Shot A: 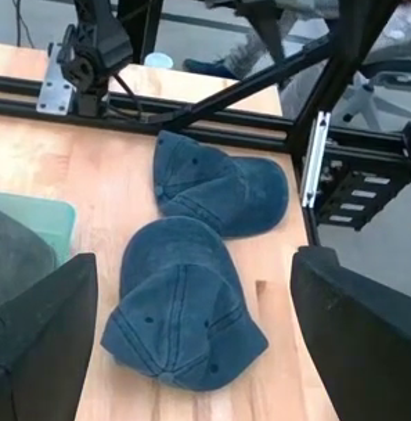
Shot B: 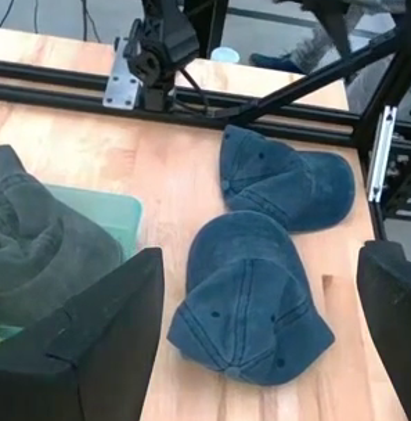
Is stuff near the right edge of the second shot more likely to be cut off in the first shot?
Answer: No
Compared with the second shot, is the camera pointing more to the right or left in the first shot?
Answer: Right
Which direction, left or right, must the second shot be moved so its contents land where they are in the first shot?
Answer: Left
